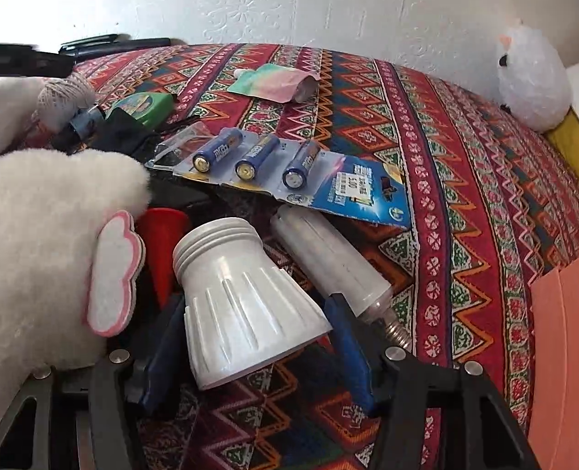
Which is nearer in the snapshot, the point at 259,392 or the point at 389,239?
the point at 259,392

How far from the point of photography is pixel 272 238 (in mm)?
157

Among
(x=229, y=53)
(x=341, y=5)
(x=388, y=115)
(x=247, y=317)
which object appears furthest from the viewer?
(x=341, y=5)

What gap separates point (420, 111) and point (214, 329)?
280mm

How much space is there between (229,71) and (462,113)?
279mm

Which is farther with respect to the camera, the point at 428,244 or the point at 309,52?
the point at 309,52

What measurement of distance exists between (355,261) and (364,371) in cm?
6.7

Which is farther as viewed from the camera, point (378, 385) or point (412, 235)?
point (412, 235)

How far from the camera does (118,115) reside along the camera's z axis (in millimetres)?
197

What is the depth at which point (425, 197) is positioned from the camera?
18.4cm

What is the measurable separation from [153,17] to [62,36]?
0.272 meters

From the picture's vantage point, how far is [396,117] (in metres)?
0.240

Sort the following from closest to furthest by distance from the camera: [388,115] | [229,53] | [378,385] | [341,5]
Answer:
[378,385] < [388,115] < [229,53] < [341,5]

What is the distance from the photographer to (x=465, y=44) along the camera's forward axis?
0.348 meters

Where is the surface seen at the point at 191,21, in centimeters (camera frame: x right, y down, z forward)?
(-17.0, -39.7, 38.8)

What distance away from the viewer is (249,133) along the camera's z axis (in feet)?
0.647

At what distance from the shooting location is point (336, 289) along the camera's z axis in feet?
0.425

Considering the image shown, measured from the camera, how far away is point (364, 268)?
132 mm

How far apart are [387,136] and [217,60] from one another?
0.728 ft

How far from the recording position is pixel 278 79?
0.790ft

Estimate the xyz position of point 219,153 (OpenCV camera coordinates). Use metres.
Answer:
(-0.043, -0.051, 0.167)

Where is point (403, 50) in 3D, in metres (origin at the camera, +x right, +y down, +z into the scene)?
(0.213, -0.323, 0.395)

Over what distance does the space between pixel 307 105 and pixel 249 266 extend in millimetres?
186
